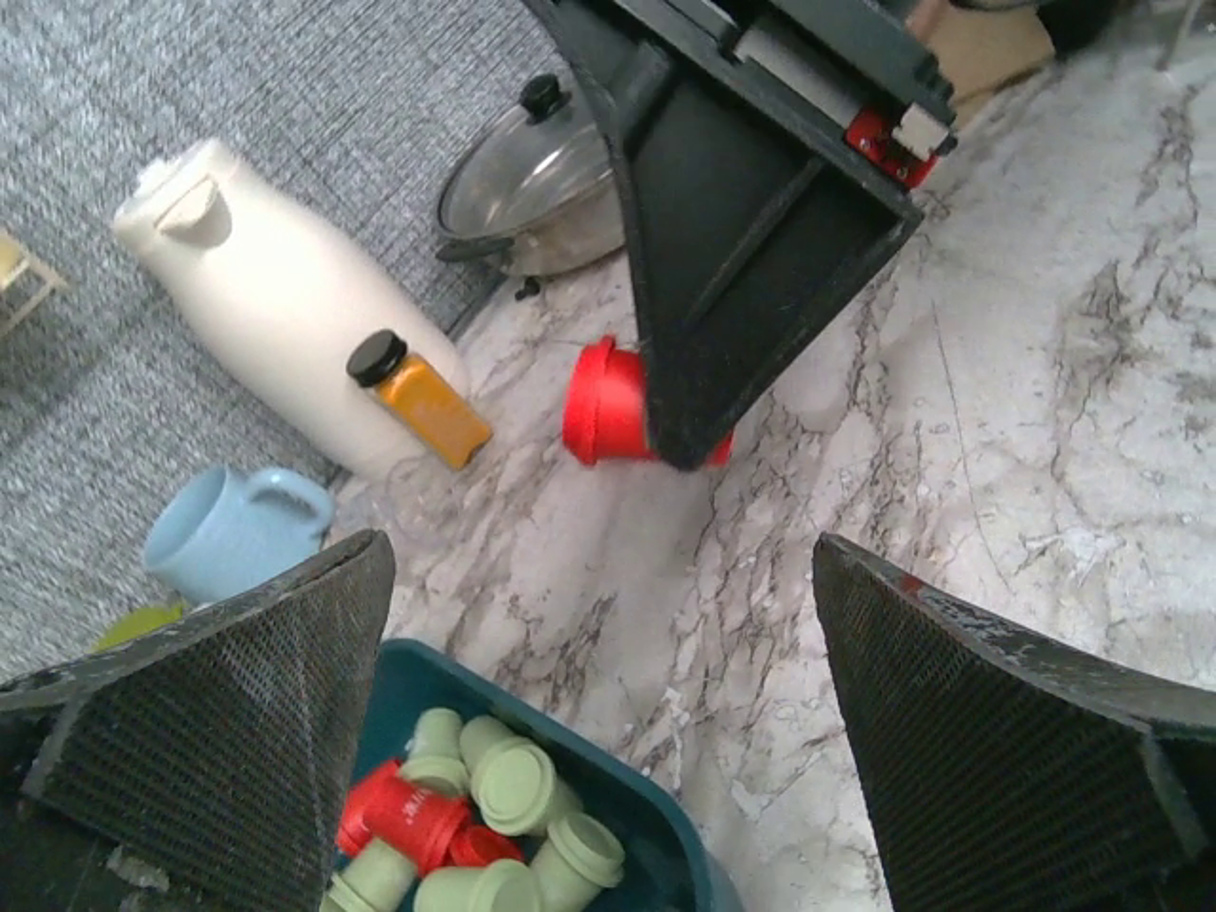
Operator: is the held capsule seen at 605,403 thinner than 4.1 centimetres across
Answer yes or no.
Robot: yes
Operator: What's your best estimate of how long the held capsule seen at 605,403 is in cm? Leave out the unit.
Robot: 2.9
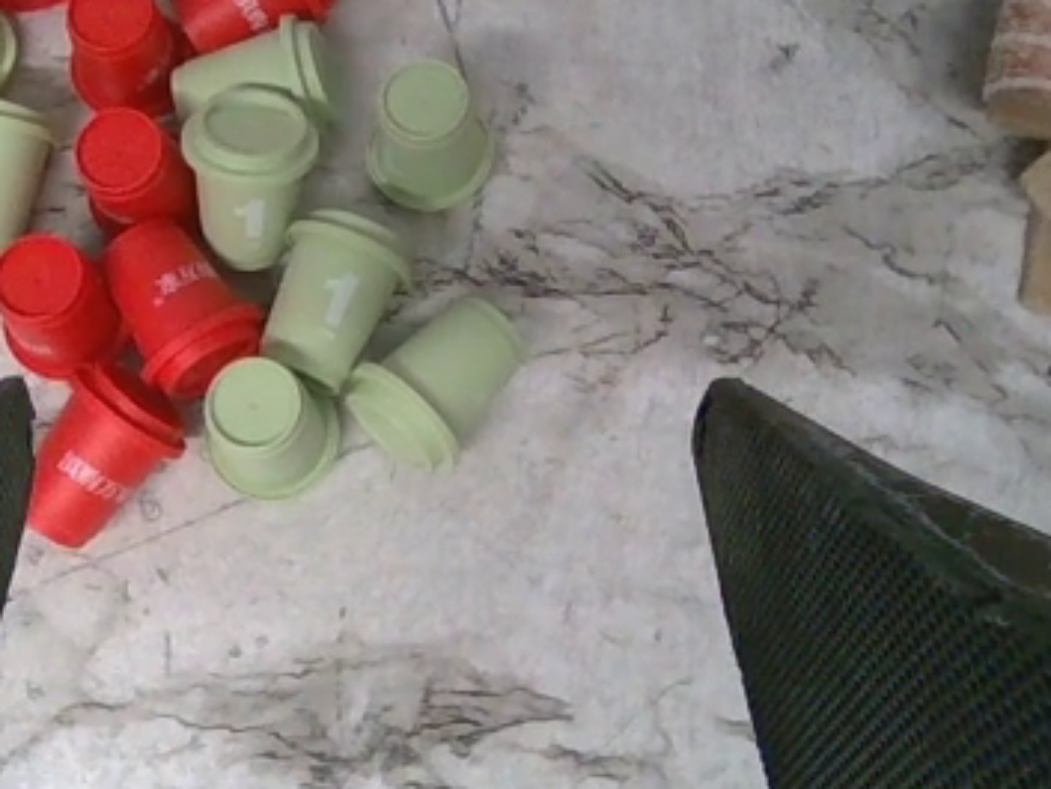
Operator: is the coffee capsule seen at 168,195 thinner than 5 centimetres across
Answer yes or no.
Robot: yes
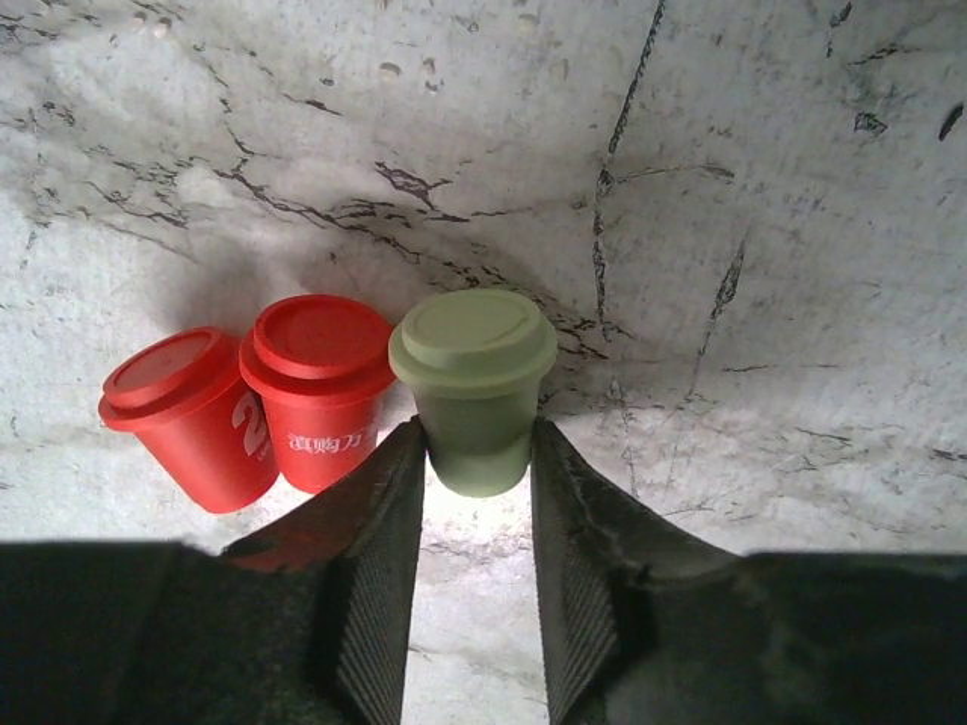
Operator: is the green capsule seen at 472,370 thinner than 1.3 centimetres across
Answer yes or no.
Robot: no
